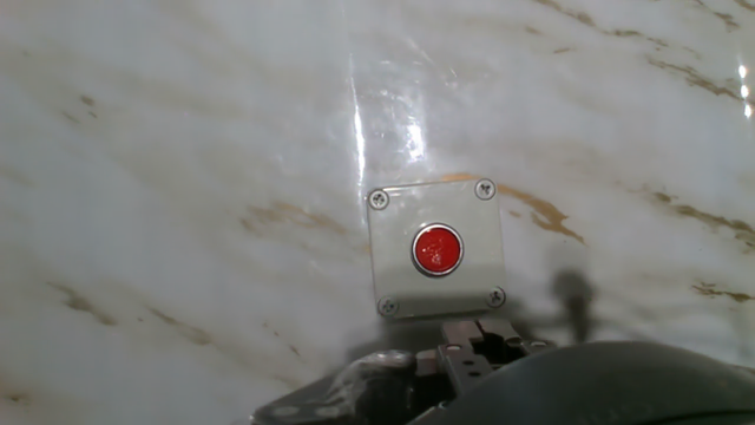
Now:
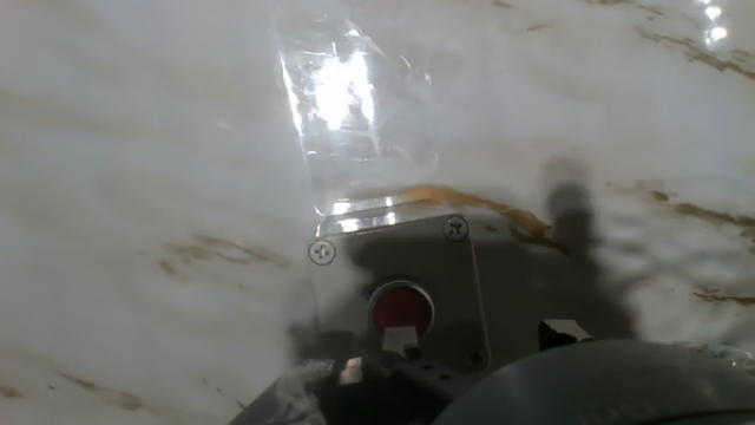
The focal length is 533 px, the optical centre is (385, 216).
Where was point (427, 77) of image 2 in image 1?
[469, 85]
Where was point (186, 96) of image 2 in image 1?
[276, 88]
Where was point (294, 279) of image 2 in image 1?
[347, 243]
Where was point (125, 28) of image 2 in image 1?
[235, 34]
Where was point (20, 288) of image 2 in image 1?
[126, 232]
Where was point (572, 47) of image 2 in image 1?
[590, 69]
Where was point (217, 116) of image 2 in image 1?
[298, 106]
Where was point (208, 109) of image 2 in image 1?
[291, 100]
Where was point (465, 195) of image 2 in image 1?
hidden
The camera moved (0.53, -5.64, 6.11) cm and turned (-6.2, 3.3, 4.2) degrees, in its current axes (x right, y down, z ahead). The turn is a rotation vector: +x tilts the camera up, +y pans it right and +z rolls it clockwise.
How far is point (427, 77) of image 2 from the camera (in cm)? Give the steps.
Match in image 1: (469, 85)
Lens distortion: small
With the camera's turn undone = (469, 85) rotated by (6.2, -3.3, -4.2) degrees = (428, 18)
Disparity in y = 18 - 77 = -59 px
Pixels from centre = 18 - 216 = -198 px
Depth = (focal length · move down - pixels from centre · move ahead) / disparity = (533 · (-5.64) - (-198) · 6.11) / (-59) = (-3006.12 - (-1209.78)) / (-59) = -1796.34 / (-59) = 30.4 cm
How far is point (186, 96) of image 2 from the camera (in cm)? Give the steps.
Match in image 1: (276, 88)
Lens distortion: small
With the camera's turn undone = (276, 88) rotated by (6.2, -3.3, -4.2) degrees = (228, 33)
Disparity in y = 33 - 96 = -63 px
Pixels from centre = 33 - 216 = -183 px
Depth = (focal length · move down - pixels from centre · move ahead) / disparity = (533 · (-5.64) - (-183) · 6.11) / (-63) = (-3006.12 - (-1118.13)) / (-63) = -1887.99 / (-63) = 30.0 cm
